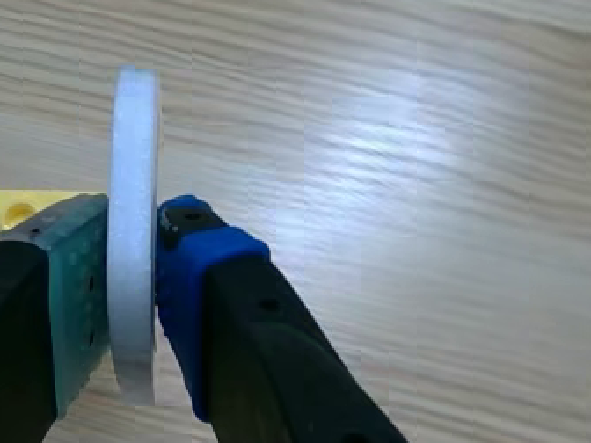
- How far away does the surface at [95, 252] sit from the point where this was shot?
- About 11.4 cm
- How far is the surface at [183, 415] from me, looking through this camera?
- About 21.1 cm
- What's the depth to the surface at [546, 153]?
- About 25.8 cm
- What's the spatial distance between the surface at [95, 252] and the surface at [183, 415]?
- About 11.2 cm
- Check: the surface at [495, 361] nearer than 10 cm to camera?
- No
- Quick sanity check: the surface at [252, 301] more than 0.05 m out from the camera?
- Yes
